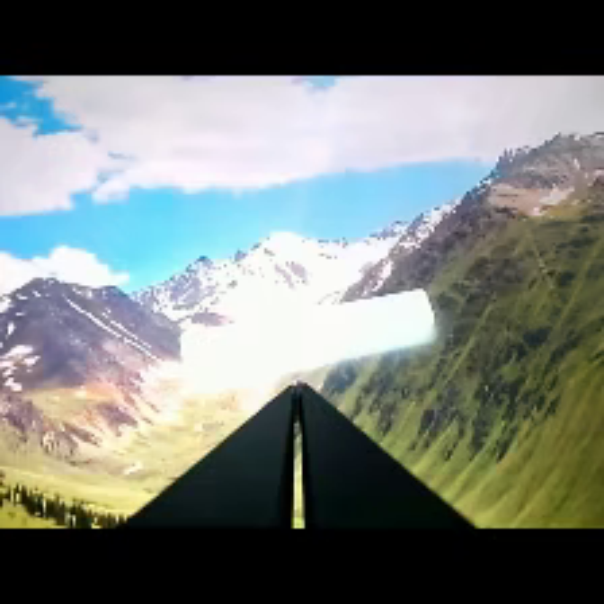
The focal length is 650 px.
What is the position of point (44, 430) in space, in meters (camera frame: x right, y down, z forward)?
(-0.177, 0.088, 0.484)

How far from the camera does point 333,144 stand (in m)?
0.619

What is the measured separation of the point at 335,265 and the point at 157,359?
0.176 m

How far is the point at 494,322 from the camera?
0.629m

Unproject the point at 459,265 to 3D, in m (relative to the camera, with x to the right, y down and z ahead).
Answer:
(0.170, -0.045, 0.618)

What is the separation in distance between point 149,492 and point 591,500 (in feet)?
1.320

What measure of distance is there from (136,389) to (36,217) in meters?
0.174

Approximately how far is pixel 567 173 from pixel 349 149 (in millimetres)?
230

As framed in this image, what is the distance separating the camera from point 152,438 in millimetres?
494

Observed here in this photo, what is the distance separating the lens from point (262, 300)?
0.550 m

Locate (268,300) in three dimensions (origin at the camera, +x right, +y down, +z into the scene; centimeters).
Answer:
(-1.1, -1.0, 55.1)

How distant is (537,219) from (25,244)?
47.9 centimetres

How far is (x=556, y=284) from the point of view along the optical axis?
0.640m

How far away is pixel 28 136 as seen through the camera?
57.7 centimetres

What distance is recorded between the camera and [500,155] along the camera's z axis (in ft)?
2.128

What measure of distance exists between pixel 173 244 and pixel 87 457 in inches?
7.42

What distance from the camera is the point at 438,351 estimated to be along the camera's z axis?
61.7 cm

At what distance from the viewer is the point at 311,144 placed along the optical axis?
0.615 metres
